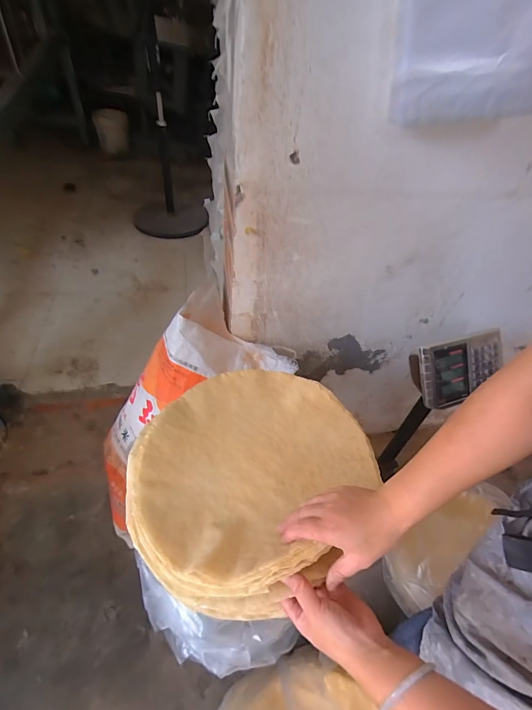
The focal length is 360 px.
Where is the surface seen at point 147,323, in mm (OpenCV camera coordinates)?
(-547, -145, 1648)

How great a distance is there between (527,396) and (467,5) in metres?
0.49

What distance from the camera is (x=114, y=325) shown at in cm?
161.5

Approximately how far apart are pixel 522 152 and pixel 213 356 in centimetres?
73.8

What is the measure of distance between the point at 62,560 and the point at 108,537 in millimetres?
137

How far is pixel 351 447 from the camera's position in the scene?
58.0cm

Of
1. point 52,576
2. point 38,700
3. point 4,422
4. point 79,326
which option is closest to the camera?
point 38,700

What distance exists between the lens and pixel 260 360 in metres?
0.88

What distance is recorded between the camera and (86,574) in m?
1.01

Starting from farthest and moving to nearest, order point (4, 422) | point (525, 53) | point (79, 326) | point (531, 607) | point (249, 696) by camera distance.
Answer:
point (79, 326)
point (4, 422)
point (249, 696)
point (525, 53)
point (531, 607)

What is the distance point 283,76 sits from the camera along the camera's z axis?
52.2 centimetres

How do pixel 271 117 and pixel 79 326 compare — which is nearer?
pixel 271 117

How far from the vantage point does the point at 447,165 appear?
0.67 m

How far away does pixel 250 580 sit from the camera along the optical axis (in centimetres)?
39.3

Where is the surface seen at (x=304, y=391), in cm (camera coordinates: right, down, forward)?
(6.7, 6.4, 63.1)

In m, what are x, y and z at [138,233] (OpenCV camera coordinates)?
(-0.740, -0.706, 2.076)

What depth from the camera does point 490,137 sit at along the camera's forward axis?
65.0 cm

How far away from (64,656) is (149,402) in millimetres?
629

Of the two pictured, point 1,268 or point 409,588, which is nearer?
point 409,588

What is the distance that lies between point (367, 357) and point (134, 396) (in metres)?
0.66

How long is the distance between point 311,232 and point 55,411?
1.19 m

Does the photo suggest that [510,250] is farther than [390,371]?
No

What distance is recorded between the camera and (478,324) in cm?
101.1
